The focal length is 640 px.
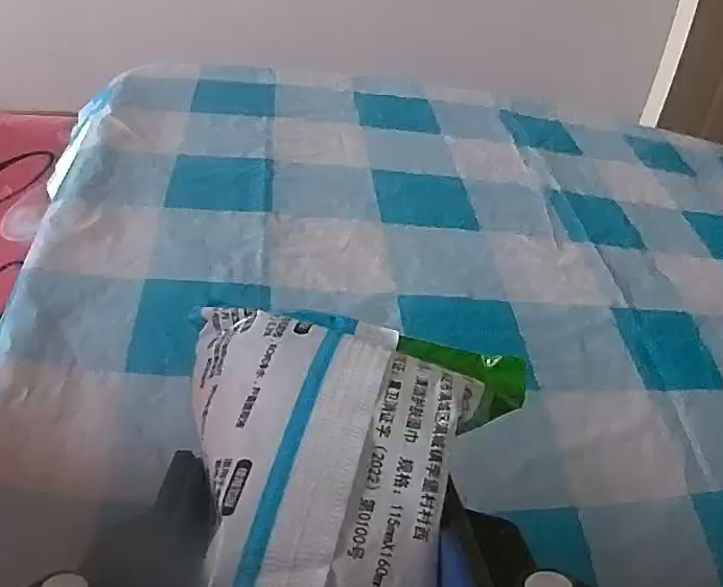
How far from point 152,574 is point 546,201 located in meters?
0.356

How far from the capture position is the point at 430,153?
408 mm

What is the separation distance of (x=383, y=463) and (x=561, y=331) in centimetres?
21.4

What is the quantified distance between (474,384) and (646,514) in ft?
0.504

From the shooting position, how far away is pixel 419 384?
0.116 metres

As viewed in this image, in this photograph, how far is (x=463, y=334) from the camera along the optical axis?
28.4cm

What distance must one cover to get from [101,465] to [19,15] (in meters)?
1.494

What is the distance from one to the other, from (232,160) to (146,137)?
0.059 m

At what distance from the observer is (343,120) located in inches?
16.61

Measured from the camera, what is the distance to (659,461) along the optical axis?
0.246 metres

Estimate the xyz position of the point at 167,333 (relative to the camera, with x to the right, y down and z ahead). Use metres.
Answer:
(-0.079, 0.016, 0.254)

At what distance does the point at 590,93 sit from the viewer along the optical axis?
60.71 inches

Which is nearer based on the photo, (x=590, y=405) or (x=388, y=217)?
(x=590, y=405)

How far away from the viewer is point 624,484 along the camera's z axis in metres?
0.234

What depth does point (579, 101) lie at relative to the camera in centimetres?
155.6

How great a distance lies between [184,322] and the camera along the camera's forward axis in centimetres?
26.0

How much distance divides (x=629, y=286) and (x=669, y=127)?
99.4 cm

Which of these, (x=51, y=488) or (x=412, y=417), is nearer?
(x=412, y=417)

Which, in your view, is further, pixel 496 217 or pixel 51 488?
pixel 496 217

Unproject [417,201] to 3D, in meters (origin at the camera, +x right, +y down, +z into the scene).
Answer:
(0.032, -0.052, 0.360)

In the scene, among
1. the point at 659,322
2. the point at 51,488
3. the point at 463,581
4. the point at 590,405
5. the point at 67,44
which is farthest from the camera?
the point at 67,44

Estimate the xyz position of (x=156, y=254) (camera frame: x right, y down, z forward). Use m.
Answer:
(-0.096, -0.019, 0.288)

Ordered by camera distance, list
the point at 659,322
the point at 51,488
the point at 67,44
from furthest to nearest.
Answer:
the point at 67,44, the point at 659,322, the point at 51,488
